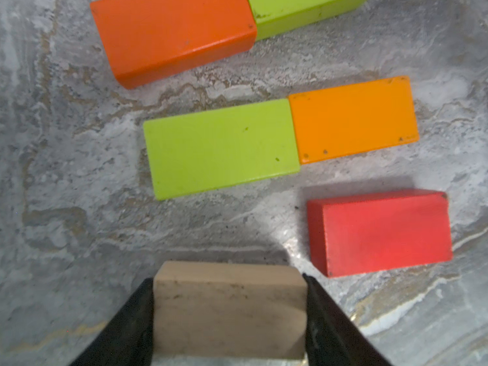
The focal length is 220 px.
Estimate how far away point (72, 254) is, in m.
0.092
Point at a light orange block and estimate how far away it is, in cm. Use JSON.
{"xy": [348, 119], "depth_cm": 9.2}
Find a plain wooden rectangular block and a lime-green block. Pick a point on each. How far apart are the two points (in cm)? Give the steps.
Plain wooden rectangular block: pixel (227, 309), depth ~ 7.7 cm
Lime-green block: pixel (233, 145), depth ~ 8.6 cm
Offset in the image plane ~ 5.5 cm
Depth offset = 8.6 - 7.7 = 0.9 cm
Distance = sqrt(offset in the image plane**2 + depth offset**2) = sqrt(5.5**2 + 0.9**2) = 5.6 cm
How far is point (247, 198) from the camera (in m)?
0.100
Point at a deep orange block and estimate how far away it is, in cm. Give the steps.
Position in the image: (170, 27)
Edge pixels: (104, 47), (247, 1)
Apparent size = sqrt((247 - 104)**2 + (47 - 1)**2) = 150 px
Real size ~ 5.9 cm
Depth = focal length * real size / apparent size = 220 * 5.9 / 150 = 8.7 cm
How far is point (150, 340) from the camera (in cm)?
8.2
